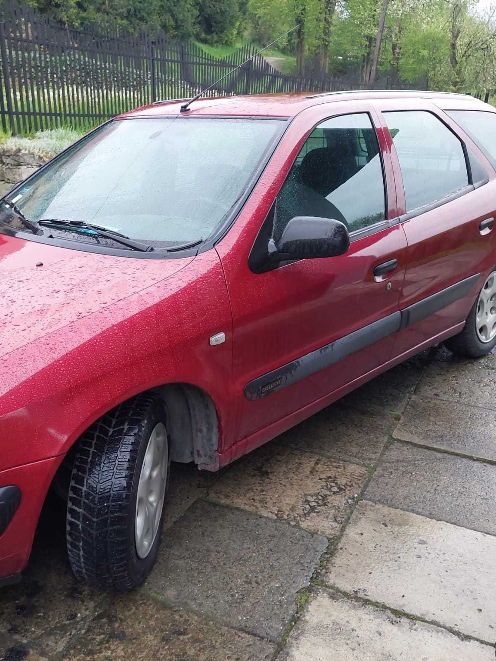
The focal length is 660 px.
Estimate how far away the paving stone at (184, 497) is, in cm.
308.2
